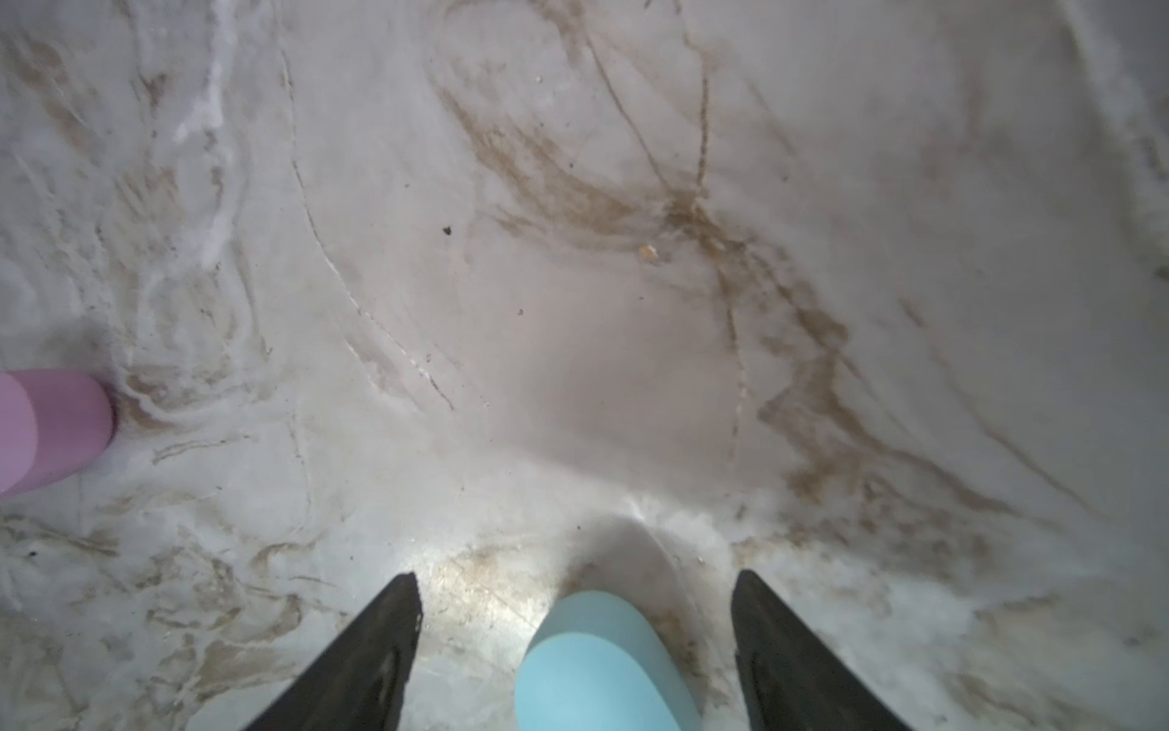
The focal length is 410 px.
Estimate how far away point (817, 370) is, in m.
0.108
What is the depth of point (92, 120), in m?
0.168
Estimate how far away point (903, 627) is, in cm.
10.6
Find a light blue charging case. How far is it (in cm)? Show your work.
Pixel: (598, 678)
Endpoints: (523, 660), (671, 660)
Size in pixels = 671 - 523 = 148 px
Physical size ≈ 3.9 cm
Distance = focal length × physical size / size in pixels = 410 × 3.9 / 148 = 10.8 cm
